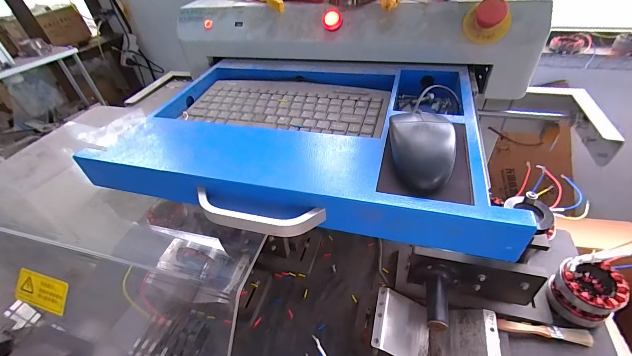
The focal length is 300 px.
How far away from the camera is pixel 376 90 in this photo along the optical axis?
0.445 meters

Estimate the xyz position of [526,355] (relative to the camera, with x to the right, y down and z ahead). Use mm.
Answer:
(338, 284, 482)

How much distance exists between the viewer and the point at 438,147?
269mm

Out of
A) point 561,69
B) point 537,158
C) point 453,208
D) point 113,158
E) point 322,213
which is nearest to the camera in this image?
point 453,208

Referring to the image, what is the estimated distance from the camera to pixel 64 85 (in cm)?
142.6

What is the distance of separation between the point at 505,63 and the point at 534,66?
3.9 cm

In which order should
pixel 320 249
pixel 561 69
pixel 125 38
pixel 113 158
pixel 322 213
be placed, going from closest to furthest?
pixel 322 213 < pixel 113 158 < pixel 320 249 < pixel 561 69 < pixel 125 38

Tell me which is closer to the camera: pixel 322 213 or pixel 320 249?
pixel 322 213

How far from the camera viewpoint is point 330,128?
0.389 metres

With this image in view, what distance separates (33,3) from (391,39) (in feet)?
5.982

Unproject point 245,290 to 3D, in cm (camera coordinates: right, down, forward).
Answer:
(-13.7, 21.7, 58.1)

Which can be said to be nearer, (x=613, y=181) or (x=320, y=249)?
(x=320, y=249)

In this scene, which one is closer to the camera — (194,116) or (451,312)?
(194,116)

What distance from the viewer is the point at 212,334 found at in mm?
545

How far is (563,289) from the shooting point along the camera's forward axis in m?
0.512

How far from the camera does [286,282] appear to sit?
60.6cm

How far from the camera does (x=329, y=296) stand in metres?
0.582

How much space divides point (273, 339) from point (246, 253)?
0.166 m

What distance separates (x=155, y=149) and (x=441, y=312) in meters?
0.457

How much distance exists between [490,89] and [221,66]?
0.439 metres

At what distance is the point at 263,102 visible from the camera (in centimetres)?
45.0

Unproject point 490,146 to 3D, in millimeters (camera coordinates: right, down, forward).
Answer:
(332, -60, 570)

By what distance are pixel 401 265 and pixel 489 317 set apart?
172 millimetres
